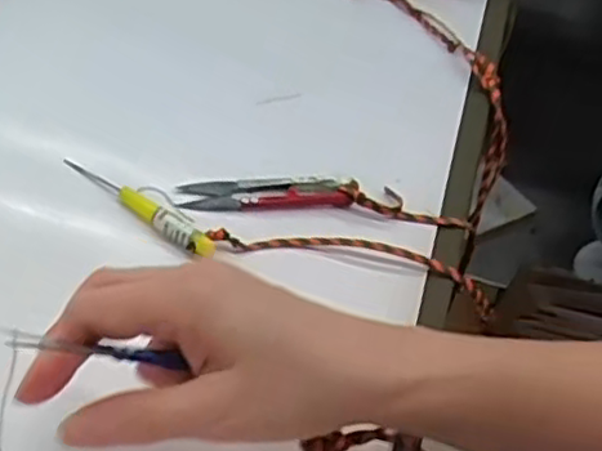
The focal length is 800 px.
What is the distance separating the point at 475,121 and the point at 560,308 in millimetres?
486

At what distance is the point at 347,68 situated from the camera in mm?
618

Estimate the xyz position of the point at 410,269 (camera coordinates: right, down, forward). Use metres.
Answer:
(0.058, 0.024, 0.432)

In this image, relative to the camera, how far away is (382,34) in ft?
1.98

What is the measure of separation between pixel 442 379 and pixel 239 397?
71 millimetres

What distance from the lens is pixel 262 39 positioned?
0.62 metres

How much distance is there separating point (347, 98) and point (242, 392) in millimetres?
399

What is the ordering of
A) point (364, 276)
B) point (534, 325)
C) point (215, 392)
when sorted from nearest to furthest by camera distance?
point (215, 392) → point (364, 276) → point (534, 325)

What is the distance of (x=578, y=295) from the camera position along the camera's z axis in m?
0.97

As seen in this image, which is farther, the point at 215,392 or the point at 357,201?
the point at 357,201

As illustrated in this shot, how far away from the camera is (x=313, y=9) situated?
24.36 inches

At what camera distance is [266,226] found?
44.7 cm

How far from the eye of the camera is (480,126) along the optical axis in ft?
1.88

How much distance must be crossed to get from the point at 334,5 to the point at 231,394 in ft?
1.36

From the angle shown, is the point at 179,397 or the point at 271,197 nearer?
the point at 179,397

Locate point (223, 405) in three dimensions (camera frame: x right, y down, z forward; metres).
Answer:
(-0.026, 0.060, 0.264)

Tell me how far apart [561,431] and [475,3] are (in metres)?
0.43

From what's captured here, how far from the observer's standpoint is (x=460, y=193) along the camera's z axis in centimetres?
63.1

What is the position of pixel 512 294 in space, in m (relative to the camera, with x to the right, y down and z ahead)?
(0.272, 0.091, 1.063)

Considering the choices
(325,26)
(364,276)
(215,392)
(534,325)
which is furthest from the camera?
(534,325)

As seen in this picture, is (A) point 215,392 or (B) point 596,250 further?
(B) point 596,250

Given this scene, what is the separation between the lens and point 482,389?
28.5 cm

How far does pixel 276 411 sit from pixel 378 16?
0.41 metres
